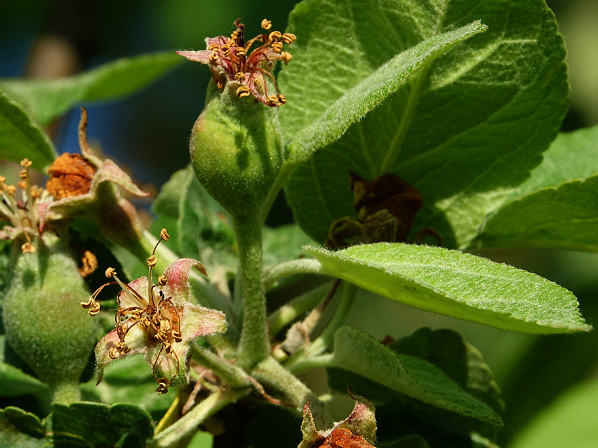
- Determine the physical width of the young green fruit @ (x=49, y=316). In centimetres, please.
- 0.7 centimetres
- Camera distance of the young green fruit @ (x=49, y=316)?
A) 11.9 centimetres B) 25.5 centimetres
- A
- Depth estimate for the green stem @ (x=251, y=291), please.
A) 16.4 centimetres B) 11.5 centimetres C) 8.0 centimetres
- B
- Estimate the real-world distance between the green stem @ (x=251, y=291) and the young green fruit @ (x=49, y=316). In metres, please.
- 0.019 metres
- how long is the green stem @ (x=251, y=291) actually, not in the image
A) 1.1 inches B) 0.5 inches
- B
